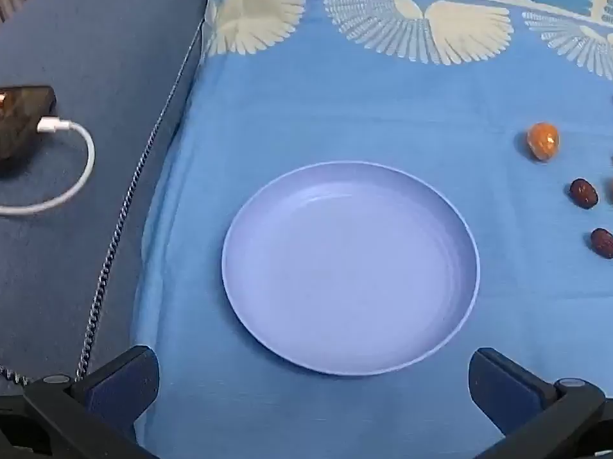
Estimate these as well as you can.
Planning a pinch grasp on the lilac plate located at 350,268: how wide is it, in centimetres? Format: JSON
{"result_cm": 20.2}

whats closer to the camera the blue cloth located at 233,411 or the lilac plate located at 350,268
Format: JSON
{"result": "blue cloth"}

